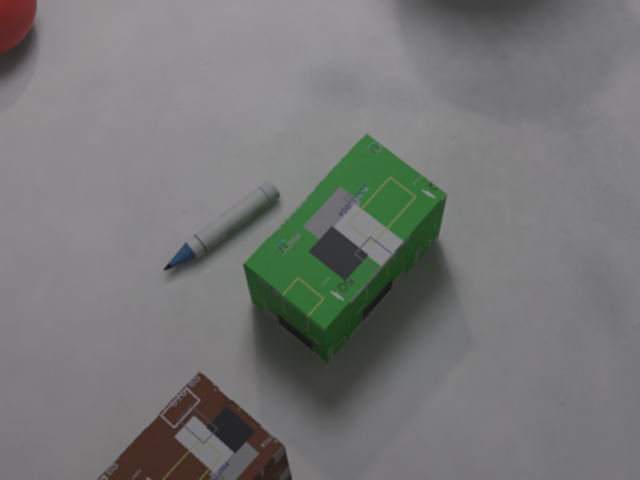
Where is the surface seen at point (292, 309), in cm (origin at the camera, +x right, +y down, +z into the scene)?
(-1.8, 4.4, 74.6)

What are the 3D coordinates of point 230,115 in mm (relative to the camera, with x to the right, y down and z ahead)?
(-67, -93, 873)

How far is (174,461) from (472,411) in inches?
9.59

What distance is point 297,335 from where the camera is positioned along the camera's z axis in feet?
2.610

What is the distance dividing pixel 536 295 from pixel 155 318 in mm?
266

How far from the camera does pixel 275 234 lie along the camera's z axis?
754mm

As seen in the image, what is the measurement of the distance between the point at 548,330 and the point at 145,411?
0.281 metres

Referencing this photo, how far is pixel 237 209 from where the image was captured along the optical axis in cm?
82.9

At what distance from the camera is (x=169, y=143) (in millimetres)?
866

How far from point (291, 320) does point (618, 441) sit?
0.760 ft

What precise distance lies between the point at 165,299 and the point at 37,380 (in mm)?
103

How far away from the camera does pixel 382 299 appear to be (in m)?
0.814

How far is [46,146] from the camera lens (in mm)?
867

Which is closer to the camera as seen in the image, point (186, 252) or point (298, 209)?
point (298, 209)

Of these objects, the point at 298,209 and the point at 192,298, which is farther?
the point at 192,298

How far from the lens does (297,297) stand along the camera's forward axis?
2.421ft

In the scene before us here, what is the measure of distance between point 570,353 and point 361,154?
0.199 m

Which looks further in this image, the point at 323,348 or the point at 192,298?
the point at 192,298

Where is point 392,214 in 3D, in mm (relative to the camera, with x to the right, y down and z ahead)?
(47, -16, 758)

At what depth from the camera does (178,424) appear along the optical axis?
63.1cm

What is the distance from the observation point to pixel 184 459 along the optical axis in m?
0.624
